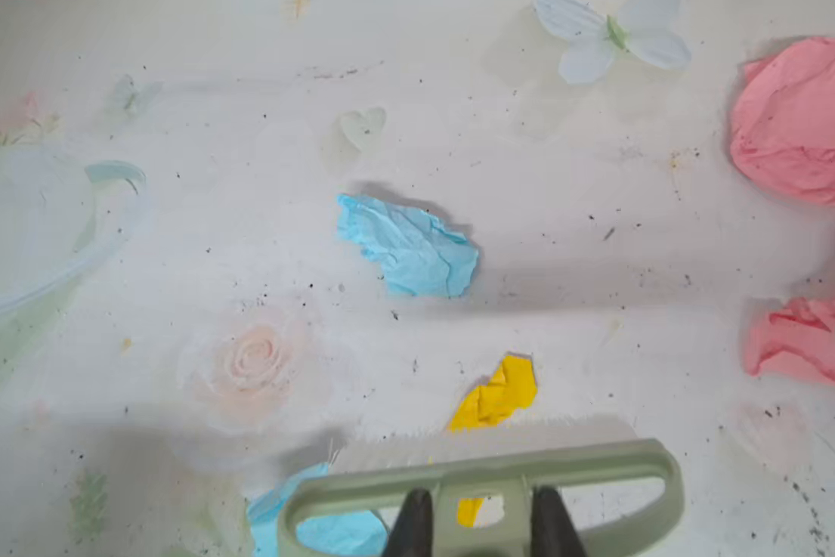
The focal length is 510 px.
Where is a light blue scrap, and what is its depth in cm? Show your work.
Position in the image: (424, 256)
Edge pixels: (339, 234), (476, 267)
Size in the image = sqrt((476 - 339)^2 + (267 - 234)^2) = 141 px
Real size ≈ 8.5 cm
Depth = focal length * real size / size in the image = 510 * 8.5 / 141 = 30.7 cm
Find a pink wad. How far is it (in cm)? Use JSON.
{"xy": [832, 134], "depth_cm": 27.3}
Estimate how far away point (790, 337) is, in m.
0.25
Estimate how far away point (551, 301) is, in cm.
29.1
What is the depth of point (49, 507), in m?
0.28
